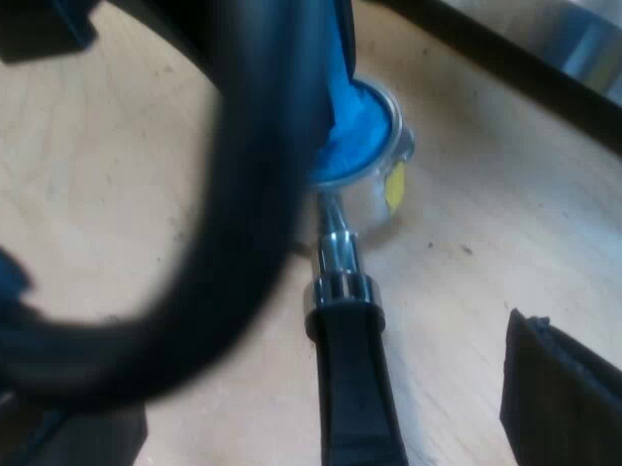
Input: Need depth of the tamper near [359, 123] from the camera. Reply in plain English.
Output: Around 204 millimeters.
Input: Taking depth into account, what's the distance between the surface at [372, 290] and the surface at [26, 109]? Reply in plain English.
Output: Estimated: 184 millimeters.
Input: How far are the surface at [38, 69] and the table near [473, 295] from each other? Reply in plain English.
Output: The distance is about 224 millimeters.
